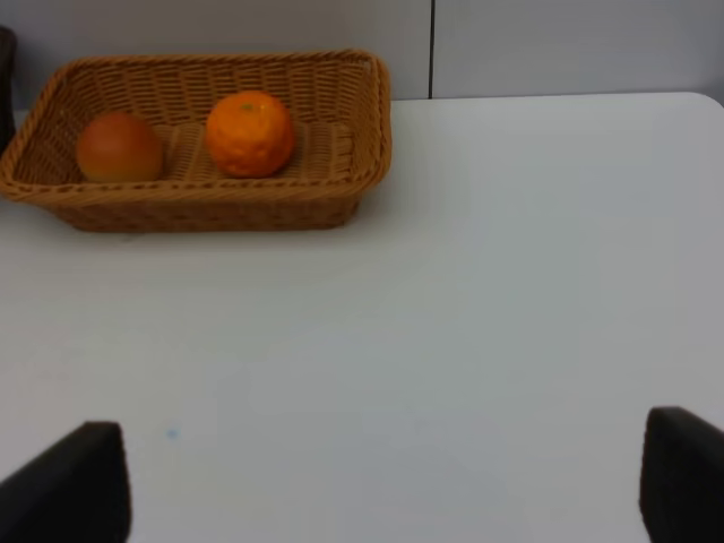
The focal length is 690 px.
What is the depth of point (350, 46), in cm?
63.1
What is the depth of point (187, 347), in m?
0.474
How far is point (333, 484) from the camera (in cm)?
40.1
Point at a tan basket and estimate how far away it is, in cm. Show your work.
Position in the image: (338, 199)
Edge pixels: (9, 148), (390, 138)
Size in the image = sqrt((390 - 9)^2 + (148 - 138)^2) = 381 px
Real size: about 28.9 cm
Distance = focal length * real size / size in the image = 690 * 28.9 / 381 = 52.3 cm
